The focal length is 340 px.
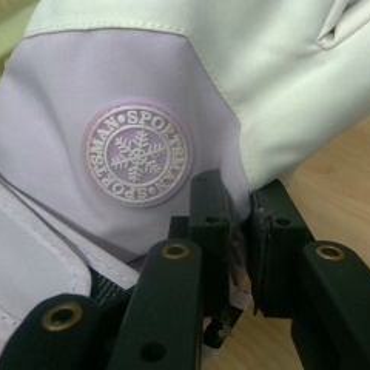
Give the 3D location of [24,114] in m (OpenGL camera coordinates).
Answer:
(-0.041, 0.018, -0.087)

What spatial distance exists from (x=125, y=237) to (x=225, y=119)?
42 millimetres

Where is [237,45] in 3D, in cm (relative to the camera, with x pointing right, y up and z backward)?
(1.4, 3.5, -8.4)

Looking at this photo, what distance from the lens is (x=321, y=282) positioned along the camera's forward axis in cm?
6.2

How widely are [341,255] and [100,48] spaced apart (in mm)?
72

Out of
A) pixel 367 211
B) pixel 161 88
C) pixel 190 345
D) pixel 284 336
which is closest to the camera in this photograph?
pixel 190 345

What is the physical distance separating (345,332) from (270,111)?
5.7cm

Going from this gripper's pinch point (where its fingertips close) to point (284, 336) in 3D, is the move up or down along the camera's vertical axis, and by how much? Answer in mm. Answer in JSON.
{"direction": "down", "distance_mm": 84}

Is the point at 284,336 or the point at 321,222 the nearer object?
the point at 284,336

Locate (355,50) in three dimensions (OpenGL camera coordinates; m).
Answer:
(0.042, 0.033, -0.079)

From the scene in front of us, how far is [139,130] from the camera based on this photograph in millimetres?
85

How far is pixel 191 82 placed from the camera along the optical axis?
0.277 feet

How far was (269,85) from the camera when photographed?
8.7cm

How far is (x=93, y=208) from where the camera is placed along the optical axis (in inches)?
3.53

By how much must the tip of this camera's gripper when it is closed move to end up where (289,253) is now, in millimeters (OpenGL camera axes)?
(10, -9, 35)

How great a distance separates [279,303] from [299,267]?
0.041 ft

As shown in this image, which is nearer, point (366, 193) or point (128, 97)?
point (128, 97)

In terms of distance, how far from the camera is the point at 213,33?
8.2 cm

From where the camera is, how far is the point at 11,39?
1.282ft

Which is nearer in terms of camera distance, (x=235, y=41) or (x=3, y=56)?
(x=235, y=41)

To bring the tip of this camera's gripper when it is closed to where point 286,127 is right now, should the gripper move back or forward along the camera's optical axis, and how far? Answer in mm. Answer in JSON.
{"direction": "back", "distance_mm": 24}

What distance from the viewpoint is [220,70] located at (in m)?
0.085

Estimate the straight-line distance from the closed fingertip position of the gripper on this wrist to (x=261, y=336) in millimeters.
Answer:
125

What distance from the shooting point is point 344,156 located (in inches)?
10.11

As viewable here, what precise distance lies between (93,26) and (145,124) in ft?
0.085

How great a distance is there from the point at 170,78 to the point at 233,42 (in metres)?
0.018

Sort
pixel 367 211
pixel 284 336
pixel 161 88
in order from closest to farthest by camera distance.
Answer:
pixel 161 88 < pixel 284 336 < pixel 367 211
